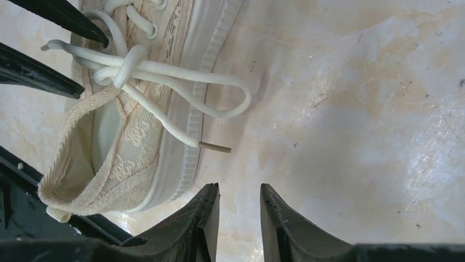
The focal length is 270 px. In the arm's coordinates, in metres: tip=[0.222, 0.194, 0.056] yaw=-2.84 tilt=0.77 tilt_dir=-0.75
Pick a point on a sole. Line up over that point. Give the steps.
Sole: pixel (214, 12)
Spot straight below the gripper: (266, 167)
Offset right in the image ≈ -0.019 m
Offset up in the image ≈ 0.094 m
Image right, in the arm's axes = (cos(yaw), sin(yaw)) = (cos(-2.84), sin(-2.84)) = (-0.955, -0.297)
Image up, in the arm's axes = (-sin(yaw), cos(yaw)) = (0.297, -0.955)
Move = offset right × image right + offset up × image up = -0.019 × (-0.955, -0.297) + 0.094 × (0.297, -0.955) = (0.046, -0.084) m
New position = tip + move = (0.222, 0.194) + (0.046, -0.084) = (0.268, 0.110) m
Length of the move = √(0.046² + (-0.084)²) = 0.096 m
Lined up already (within 0.02 m)? 0.096 ≥ 0.02, so no
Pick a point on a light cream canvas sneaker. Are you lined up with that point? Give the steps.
Light cream canvas sneaker: pixel (123, 168)
Spot straight below the gripper: (266, 167)
Offset right in the image ≈ -0.066 m
Offset up in the image ≈ 0.008 m
Image right, in the arm's axes = (cos(yaw), sin(yaw)) = (cos(-2.84), sin(-2.84)) = (-0.955, -0.297)
Image up, in the arm's axes = (-sin(yaw), cos(yaw)) = (0.297, -0.955)
Move = offset right × image right + offset up × image up = -0.066 × (-0.955, -0.297) + 0.008 × (0.297, -0.955) = (0.065, 0.012) m
New position = tip + move = (0.222, 0.194) + (0.065, 0.012) = (0.287, 0.206) m
Length of the move = √(0.065² + 0.012²) = 0.066 m
Lined up (within 0.02 m)? 0.066 ≥ 0.02, so no
